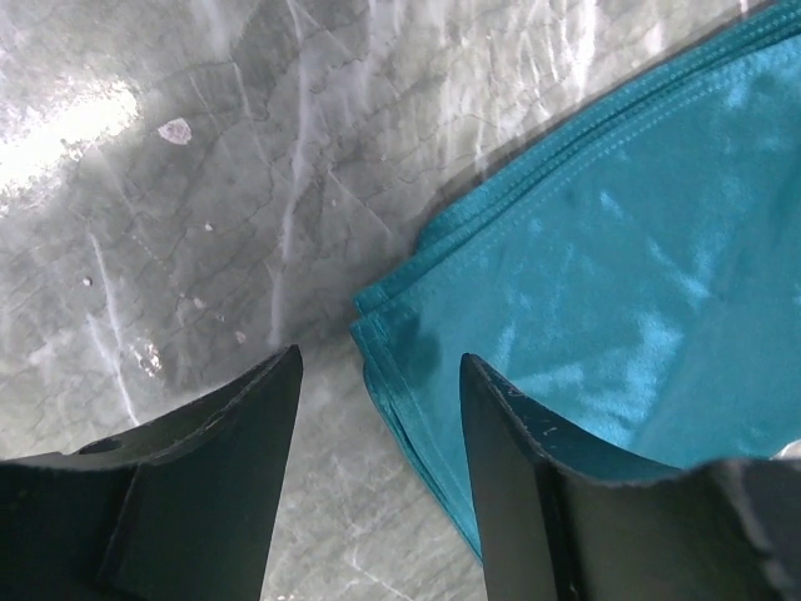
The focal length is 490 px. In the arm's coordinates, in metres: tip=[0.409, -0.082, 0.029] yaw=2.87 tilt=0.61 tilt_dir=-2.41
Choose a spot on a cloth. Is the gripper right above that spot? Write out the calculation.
Cloth: pixel (618, 269)
Where the gripper would land: (370, 348)
Offset right in the picture ≈ 0.101 m
Offset up in the picture ≈ 0.016 m
Picture right, in the arm's axes = (cos(yaw), sin(yaw)) = (cos(2.87), sin(2.87)) = (-0.963, 0.268)
Picture up, in the arm's axes = (-sin(yaw), cos(yaw)) = (-0.268, -0.963)
Move = offset right × picture right + offset up × picture up = 0.101 × (-0.963, 0.268) + 0.016 × (-0.268, -0.963) = (-0.102, 0.012) m
Goal = tip + move = (0.409, -0.082) + (-0.102, 0.012) = (0.307, -0.070) m
Distance to move = √((-0.102)² + 0.012²) = 0.103 m
Lined up (within 0.02 m)? 0.103 ≥ 0.02, so no
